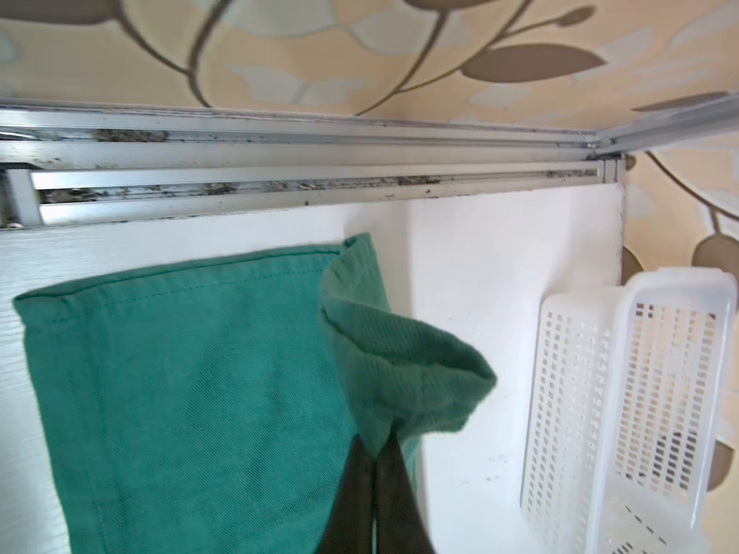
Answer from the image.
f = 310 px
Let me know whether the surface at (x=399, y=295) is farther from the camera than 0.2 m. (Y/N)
Y
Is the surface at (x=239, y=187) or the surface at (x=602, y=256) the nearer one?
the surface at (x=239, y=187)
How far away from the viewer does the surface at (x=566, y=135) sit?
0.42 m
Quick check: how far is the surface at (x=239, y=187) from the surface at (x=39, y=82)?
0.11 m
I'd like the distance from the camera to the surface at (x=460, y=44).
0.18 m
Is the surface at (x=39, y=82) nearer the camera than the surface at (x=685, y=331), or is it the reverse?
the surface at (x=39, y=82)
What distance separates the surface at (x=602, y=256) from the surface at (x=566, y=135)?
0.16 m
